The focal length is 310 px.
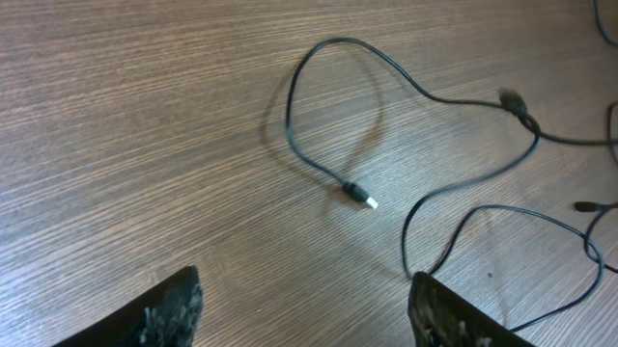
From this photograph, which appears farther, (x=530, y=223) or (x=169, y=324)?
(x=530, y=223)

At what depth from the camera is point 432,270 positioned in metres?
0.275

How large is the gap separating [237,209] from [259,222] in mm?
18

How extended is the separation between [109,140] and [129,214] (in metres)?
0.046

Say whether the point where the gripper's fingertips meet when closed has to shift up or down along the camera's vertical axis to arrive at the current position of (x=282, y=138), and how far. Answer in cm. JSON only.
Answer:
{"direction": "up", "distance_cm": 6.1}

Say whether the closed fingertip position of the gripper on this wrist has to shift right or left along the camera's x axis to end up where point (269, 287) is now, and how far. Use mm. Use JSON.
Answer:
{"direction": "left", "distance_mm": 26}

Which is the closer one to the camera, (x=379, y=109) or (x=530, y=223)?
(x=379, y=109)

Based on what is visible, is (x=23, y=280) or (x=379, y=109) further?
(x=379, y=109)

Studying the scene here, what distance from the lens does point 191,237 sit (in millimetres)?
195

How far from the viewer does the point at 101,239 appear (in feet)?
0.572

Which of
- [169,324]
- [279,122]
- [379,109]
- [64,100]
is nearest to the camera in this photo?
[169,324]

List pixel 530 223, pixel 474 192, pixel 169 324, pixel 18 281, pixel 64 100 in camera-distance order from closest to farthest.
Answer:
pixel 169 324 → pixel 18 281 → pixel 64 100 → pixel 474 192 → pixel 530 223

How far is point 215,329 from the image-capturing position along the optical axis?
0.630 ft

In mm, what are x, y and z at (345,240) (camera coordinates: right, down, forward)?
(28, 51, 242)

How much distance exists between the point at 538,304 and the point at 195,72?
40.3cm

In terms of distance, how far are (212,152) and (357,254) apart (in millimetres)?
133

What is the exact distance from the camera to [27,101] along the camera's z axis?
0.558ft

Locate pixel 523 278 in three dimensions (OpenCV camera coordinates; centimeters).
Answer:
(22.7, 11.0, 32.8)

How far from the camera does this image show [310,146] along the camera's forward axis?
0.795 feet

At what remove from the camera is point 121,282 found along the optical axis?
175mm

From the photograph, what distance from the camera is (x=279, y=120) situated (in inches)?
9.24

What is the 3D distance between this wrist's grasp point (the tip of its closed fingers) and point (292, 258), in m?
0.129

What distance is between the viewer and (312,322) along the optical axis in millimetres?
220

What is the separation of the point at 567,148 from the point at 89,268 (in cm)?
53.0

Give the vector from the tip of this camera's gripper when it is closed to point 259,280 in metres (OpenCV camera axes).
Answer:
(-0.032, 0.037, 0.113)

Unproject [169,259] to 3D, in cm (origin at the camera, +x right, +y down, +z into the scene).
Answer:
(-8.4, 5.1, 18.8)

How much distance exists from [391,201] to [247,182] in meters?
0.125
